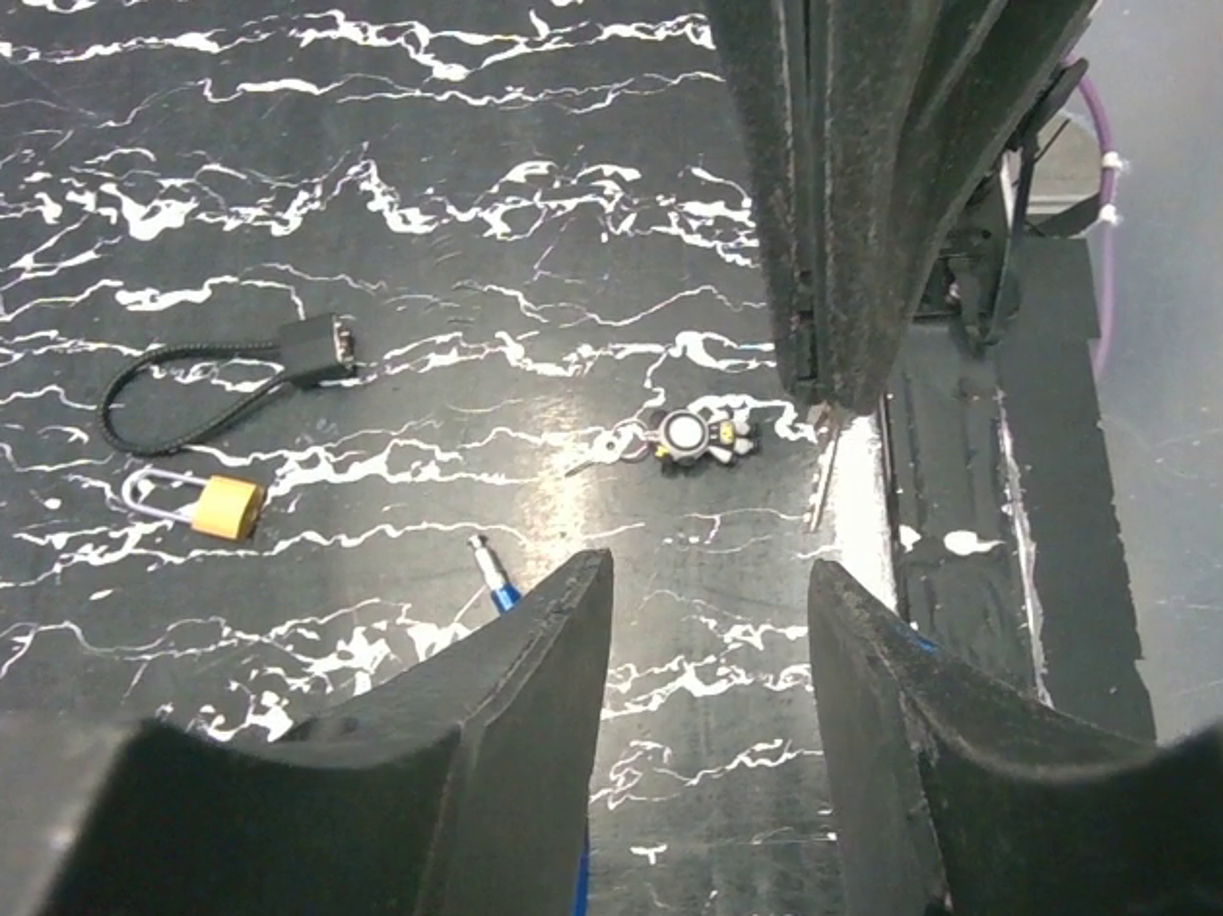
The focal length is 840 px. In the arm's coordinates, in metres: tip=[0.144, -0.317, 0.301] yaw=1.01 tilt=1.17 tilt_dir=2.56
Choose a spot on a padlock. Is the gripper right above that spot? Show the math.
Padlock: at (222, 515)
Going straight down, the gripper lands at: (693, 670)
Gap right in the image ~ -0.244 m
Gap up in the image ~ 0.076 m
Image right, in the arm's axes = (cos(yaw), sin(yaw)) = (cos(1.01), sin(1.01)) = (0.532, 0.847)
Image up, in the arm's axes = (-sin(yaw), cos(yaw)) = (-0.847, 0.532)
Move = gap right * image right + gap up * image up = -0.244 * (0.532, 0.847) + 0.076 * (-0.847, 0.532) = (-0.194, -0.166) m
New position = tip + move = (0.144, -0.317) + (-0.194, -0.166) = (-0.050, -0.483) m
Distance to move = sqrt((-0.194)**2 + (-0.166)**2) = 0.255 m
Lined up (within 0.02 m)? 0.255 >= 0.02, so no
